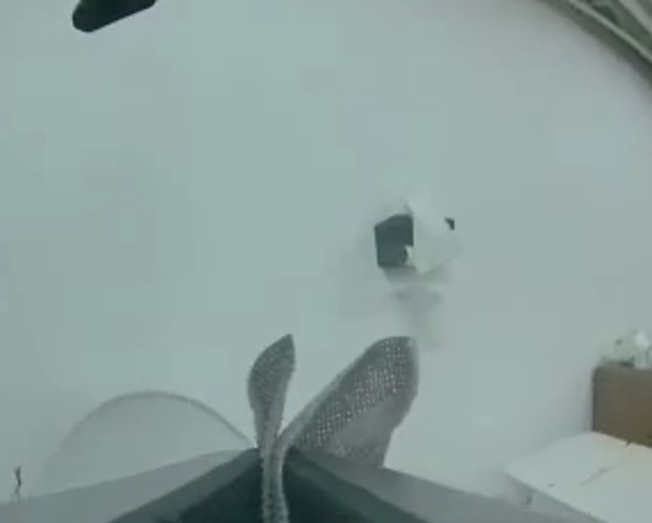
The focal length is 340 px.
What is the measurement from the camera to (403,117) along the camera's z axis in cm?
97.9

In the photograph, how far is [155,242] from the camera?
670 millimetres

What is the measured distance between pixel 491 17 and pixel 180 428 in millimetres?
1845

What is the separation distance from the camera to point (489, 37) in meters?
1.260

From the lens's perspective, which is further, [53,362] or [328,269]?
[328,269]

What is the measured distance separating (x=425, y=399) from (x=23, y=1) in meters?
1.584

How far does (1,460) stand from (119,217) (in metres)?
0.596

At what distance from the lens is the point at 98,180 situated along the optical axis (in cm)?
64.5

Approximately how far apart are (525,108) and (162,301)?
4.732 ft

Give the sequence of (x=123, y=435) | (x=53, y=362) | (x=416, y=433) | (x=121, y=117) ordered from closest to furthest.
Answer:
(x=123, y=435), (x=53, y=362), (x=121, y=117), (x=416, y=433)

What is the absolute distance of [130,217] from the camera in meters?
0.659

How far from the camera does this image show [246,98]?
810mm

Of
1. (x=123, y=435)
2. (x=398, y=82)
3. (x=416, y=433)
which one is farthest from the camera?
(x=398, y=82)

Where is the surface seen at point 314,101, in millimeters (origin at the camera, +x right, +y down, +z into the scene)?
(-22, -429, 880)

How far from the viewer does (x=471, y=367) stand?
90.8 centimetres

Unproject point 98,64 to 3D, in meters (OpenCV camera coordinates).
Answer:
(-0.552, -0.508, 0.685)

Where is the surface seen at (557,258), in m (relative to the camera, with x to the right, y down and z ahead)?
(0.822, -0.018, 1.131)

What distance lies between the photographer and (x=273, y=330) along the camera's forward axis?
0.730 meters

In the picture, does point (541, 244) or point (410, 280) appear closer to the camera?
point (410, 280)

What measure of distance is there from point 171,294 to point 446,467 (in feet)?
2.724

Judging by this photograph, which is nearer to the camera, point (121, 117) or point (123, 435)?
point (123, 435)

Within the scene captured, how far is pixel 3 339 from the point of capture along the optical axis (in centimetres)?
51.1

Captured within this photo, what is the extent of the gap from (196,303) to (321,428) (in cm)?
63.2
